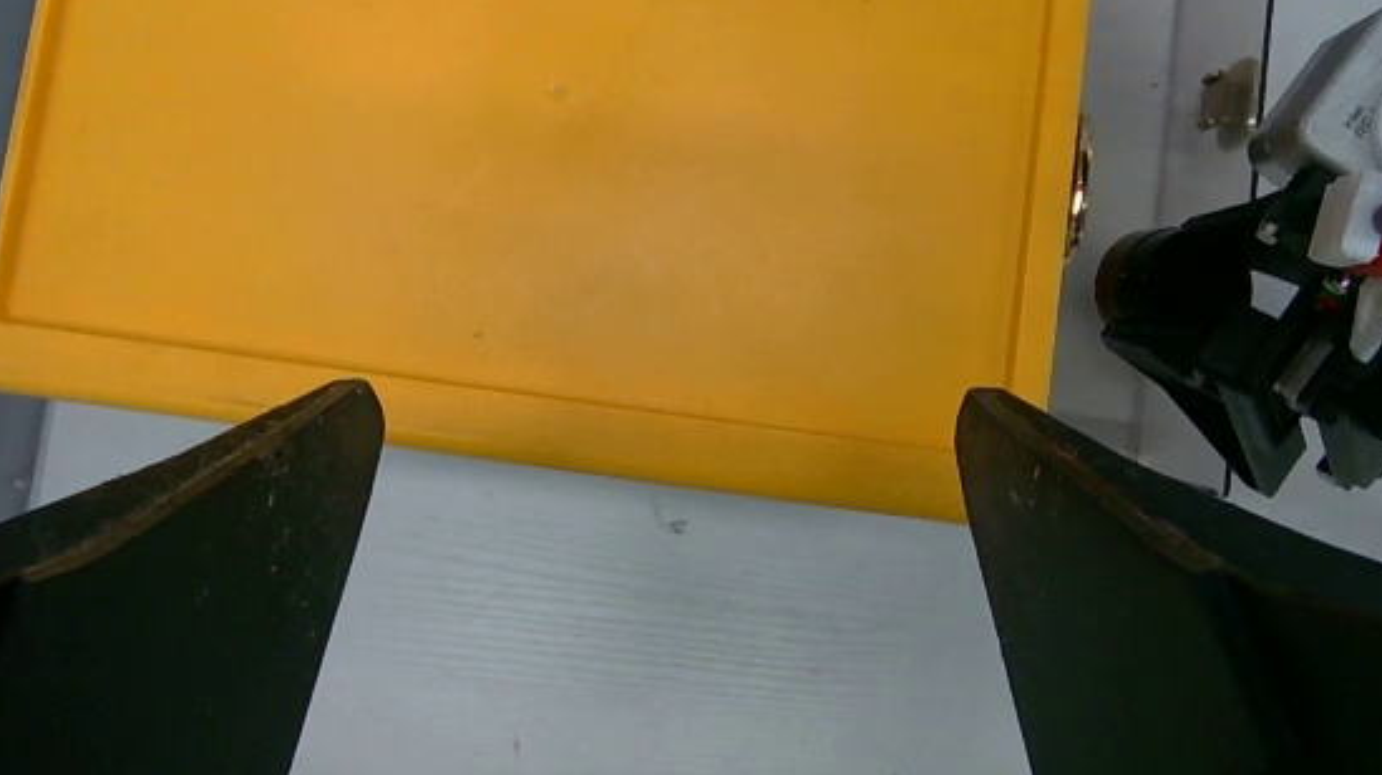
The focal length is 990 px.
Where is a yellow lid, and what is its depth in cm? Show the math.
Location: (600, 96)
Edge pixels: (33, 31), (1069, 169)
Size in pixels = √((1069 - 33)² + (169 - 31)²) = 1045 px
Actual size ≈ 22.5 cm
Distance from the camera = focal length × actual size / size in pixels = 990 × 22.5 / 1045 = 21.3 cm
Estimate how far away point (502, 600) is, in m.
0.43
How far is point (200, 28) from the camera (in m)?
0.21
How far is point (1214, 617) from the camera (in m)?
0.08
